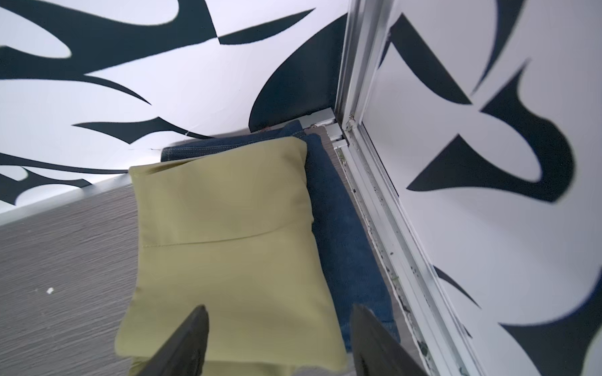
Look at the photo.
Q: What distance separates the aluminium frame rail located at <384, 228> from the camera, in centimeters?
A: 30 centimeters, roughly.
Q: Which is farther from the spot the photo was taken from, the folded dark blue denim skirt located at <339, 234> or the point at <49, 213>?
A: The point at <49, 213> is more distant.
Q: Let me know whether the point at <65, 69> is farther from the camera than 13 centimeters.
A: Yes.
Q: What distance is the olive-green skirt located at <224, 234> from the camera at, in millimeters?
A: Roughly 209 millimeters.
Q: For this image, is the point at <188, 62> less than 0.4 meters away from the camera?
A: Yes.
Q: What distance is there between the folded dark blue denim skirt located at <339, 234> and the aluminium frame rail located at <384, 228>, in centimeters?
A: Close to 10 centimeters.
